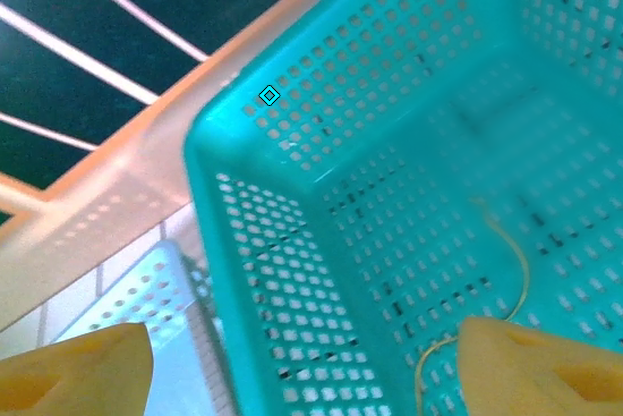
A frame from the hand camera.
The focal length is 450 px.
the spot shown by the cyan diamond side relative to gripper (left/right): Left.
